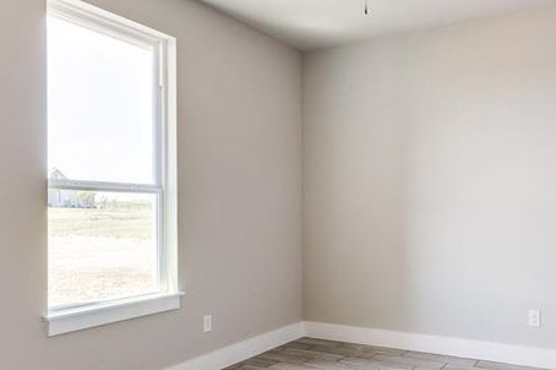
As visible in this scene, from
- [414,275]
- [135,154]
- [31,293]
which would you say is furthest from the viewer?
[414,275]

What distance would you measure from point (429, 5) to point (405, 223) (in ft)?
5.72

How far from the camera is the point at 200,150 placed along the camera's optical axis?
3806 millimetres

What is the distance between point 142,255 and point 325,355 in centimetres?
169

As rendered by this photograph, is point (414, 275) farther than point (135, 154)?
Yes

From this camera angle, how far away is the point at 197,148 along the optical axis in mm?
3787

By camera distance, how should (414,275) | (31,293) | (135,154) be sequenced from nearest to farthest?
1. (31,293)
2. (135,154)
3. (414,275)

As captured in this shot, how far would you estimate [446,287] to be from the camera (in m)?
3.97

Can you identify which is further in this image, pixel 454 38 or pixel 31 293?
pixel 454 38

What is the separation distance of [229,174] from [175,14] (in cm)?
120

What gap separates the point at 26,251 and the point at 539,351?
344 cm

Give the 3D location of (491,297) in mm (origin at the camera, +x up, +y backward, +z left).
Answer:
(-887, -3731, -1693)

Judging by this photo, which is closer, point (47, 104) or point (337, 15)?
point (47, 104)

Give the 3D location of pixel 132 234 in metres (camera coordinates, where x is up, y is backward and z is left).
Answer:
(-0.33, -3.43, 0.92)

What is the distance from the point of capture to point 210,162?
3889 mm

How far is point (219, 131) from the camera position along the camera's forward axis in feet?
13.0

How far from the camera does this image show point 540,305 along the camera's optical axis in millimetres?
3513

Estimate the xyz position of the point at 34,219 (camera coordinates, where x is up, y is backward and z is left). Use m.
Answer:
(-0.19, -2.81, 1.23)

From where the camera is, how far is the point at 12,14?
2.79 metres

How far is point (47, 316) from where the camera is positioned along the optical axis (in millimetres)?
2812

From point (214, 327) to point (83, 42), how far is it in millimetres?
2117

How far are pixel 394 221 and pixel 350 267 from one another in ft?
2.00

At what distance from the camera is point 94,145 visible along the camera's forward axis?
3.22 meters
